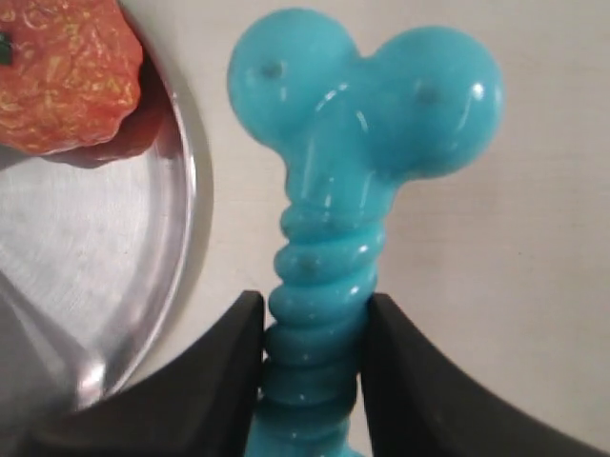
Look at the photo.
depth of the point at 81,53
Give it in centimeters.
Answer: 18.6
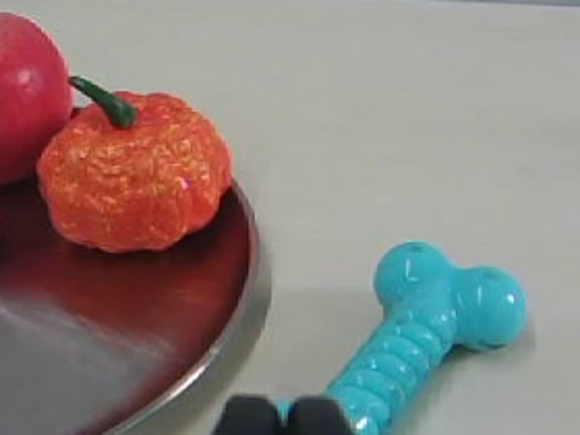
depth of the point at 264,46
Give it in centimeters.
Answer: 62.1
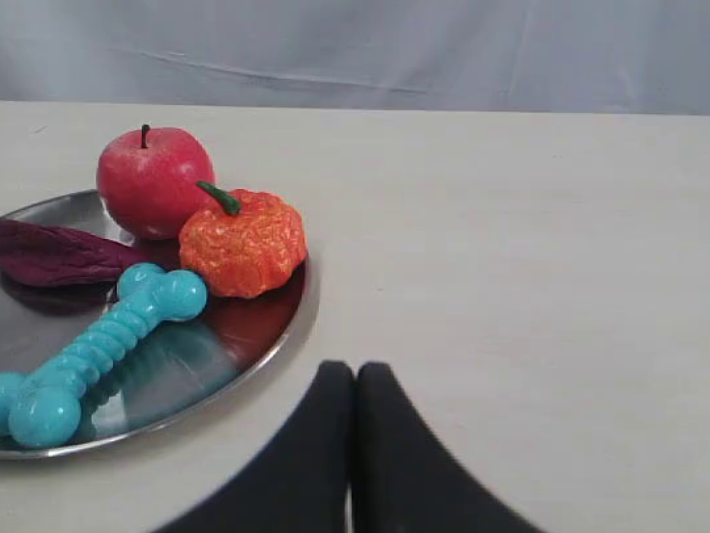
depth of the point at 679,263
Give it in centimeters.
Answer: 45.5
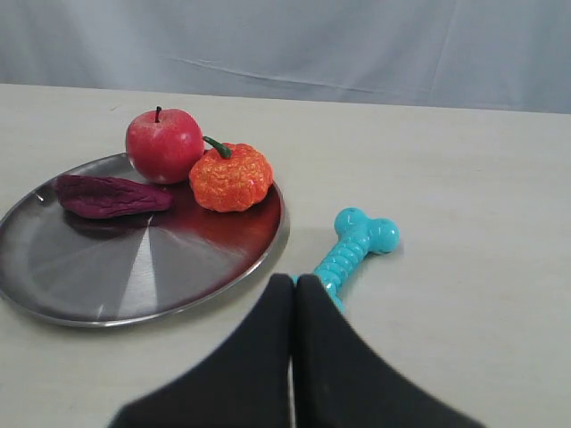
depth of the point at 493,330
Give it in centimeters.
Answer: 32.7
